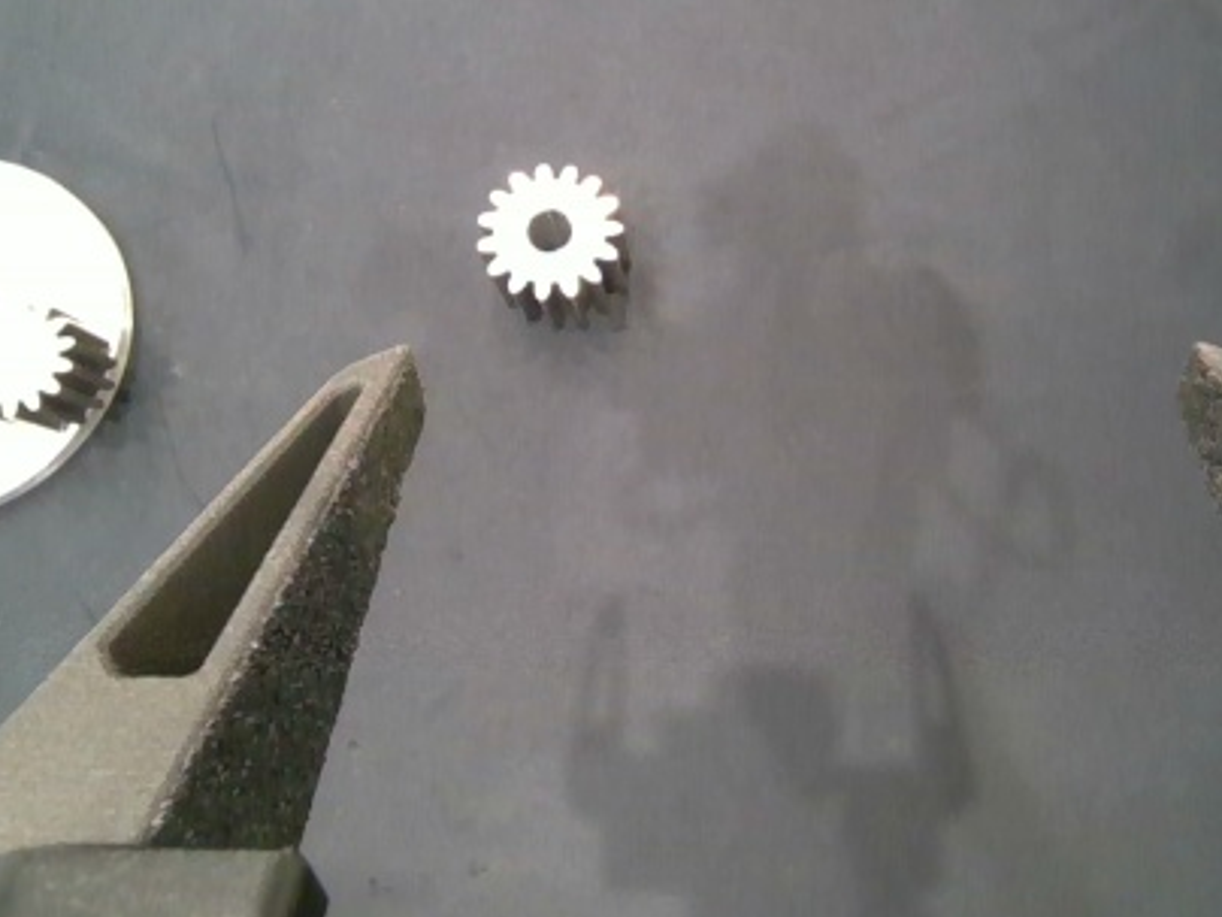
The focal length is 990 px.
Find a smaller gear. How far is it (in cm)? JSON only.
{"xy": [34, 361], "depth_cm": 32.5}
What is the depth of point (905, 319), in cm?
36.4
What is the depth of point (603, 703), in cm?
33.5
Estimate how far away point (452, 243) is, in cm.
37.2
